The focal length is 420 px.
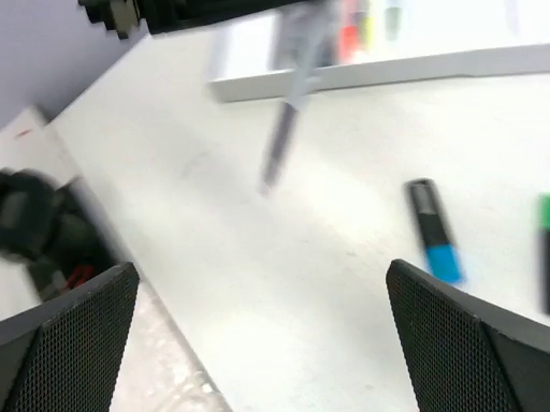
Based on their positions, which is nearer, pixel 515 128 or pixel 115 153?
pixel 515 128

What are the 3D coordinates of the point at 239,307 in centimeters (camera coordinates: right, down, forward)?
(-3.7, 10.5, 43.4)

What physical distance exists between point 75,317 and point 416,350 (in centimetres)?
9.5

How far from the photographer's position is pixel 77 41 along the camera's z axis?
25.48 inches

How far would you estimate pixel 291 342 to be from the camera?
40.4 centimetres

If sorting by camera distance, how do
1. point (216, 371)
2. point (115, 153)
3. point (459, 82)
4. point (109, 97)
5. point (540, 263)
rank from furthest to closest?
point (109, 97)
point (115, 153)
point (459, 82)
point (216, 371)
point (540, 263)

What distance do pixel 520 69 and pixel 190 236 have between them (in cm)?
39.3

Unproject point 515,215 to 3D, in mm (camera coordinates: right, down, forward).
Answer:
(220, 8, 389)

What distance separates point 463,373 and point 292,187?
38.2 cm

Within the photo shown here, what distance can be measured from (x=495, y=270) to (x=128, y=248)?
396 mm

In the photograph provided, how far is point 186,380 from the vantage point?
41.5 cm

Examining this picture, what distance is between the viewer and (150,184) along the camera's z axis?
53.7cm

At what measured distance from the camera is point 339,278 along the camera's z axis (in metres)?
0.41

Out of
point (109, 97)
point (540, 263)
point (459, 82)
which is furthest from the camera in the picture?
point (109, 97)

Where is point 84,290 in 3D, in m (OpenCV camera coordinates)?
(-0.052, 0.023, 0.113)

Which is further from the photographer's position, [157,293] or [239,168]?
[239,168]

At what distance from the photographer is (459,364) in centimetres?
9.7

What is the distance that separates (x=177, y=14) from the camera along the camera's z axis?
15.2 centimetres

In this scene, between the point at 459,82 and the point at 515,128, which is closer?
the point at 515,128

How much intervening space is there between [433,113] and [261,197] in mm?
207

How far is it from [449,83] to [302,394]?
0.36m

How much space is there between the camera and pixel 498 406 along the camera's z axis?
81 millimetres

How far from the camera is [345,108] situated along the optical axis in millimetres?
492
